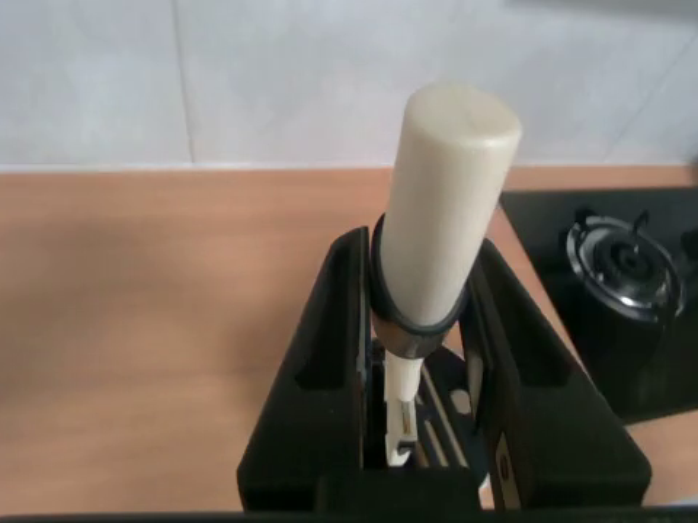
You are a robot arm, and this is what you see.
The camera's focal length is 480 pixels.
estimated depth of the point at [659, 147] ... 86.4 cm.
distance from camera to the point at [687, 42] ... 66.1 cm.
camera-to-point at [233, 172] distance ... 72.7 cm.
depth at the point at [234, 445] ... 51.7 cm.
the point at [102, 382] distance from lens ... 53.3 cm.
